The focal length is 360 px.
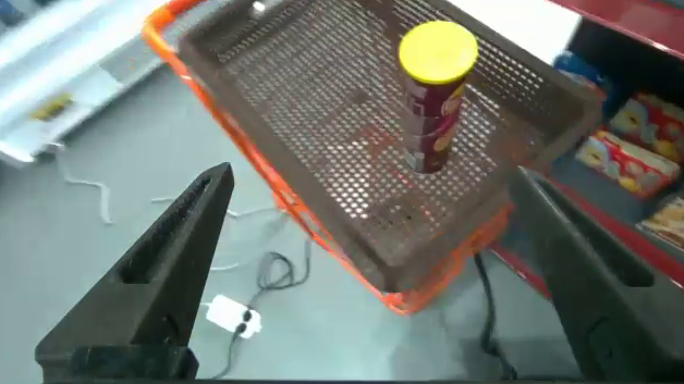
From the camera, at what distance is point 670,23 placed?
408mm

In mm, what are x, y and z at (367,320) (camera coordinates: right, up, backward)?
(79, -395, -1083)

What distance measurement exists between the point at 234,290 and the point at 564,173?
1011mm

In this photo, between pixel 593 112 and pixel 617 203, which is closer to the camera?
pixel 593 112

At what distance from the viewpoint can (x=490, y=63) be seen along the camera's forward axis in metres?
0.53

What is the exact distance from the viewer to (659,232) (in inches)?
25.48

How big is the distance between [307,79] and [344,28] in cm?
12.5

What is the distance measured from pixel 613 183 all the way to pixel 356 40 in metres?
0.62

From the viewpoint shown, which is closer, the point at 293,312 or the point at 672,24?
the point at 672,24

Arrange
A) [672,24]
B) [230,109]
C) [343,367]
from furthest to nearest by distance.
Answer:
[343,367], [230,109], [672,24]

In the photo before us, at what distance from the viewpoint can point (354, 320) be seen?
1088mm

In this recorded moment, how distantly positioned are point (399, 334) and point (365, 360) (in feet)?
0.42

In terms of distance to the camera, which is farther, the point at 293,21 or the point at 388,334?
the point at 388,334

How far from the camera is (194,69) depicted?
26.21 inches

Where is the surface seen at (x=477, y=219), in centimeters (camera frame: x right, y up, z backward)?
(16.0, -3.2, -41.7)

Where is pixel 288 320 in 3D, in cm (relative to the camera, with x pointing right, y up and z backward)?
(-17.1, -41.0, -112.2)

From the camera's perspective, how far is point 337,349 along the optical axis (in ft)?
3.51

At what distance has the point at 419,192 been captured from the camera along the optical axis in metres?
0.54

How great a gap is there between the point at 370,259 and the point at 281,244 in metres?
0.83

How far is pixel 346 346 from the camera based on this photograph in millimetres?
1068

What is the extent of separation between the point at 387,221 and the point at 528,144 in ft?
0.77

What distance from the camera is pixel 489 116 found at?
1.810 ft

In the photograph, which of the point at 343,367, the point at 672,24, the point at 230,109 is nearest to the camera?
the point at 672,24
